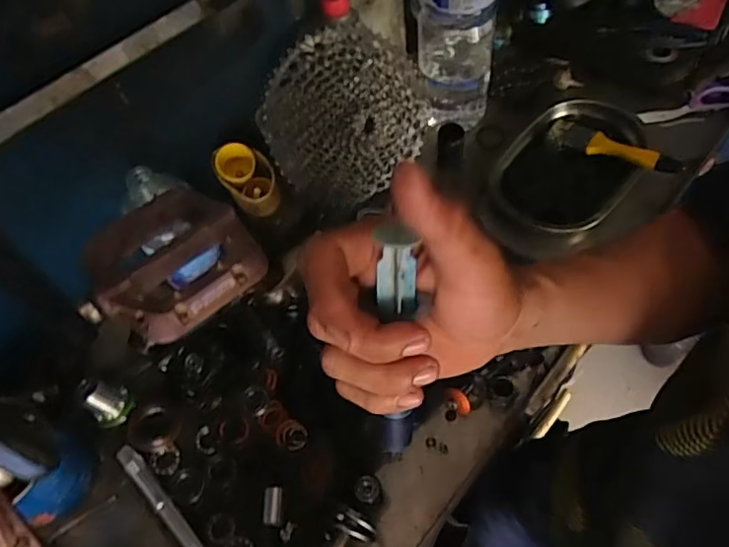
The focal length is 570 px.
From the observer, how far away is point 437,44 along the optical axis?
2.503ft

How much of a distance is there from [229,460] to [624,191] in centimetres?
52.3

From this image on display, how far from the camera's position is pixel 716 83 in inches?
28.77

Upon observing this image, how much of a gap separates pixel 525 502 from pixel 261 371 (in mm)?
340

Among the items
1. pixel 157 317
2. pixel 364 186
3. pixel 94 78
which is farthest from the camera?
pixel 364 186

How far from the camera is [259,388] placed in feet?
2.00

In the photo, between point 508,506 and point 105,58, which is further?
point 508,506

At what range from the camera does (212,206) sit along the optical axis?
1.366 ft

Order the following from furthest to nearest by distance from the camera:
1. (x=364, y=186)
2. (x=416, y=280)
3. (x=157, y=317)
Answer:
1. (x=364, y=186)
2. (x=157, y=317)
3. (x=416, y=280)

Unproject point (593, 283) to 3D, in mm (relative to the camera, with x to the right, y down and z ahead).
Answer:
(140, 6, 339)

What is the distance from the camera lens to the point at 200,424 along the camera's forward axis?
23.22 inches

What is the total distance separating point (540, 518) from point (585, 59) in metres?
0.60

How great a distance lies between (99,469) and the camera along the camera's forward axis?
584mm

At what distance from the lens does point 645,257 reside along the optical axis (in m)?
0.37

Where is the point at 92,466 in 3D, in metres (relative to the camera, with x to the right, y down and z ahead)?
(-0.261, 0.187, 0.573)

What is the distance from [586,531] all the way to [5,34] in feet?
1.98

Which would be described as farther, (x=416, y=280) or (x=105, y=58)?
(x=105, y=58)

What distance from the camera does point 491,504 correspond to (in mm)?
693

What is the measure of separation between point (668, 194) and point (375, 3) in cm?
43.1

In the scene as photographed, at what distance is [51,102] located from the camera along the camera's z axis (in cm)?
47.9

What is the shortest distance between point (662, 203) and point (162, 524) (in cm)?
64.4

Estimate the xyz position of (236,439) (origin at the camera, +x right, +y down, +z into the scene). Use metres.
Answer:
(-0.126, 0.165, 0.579)
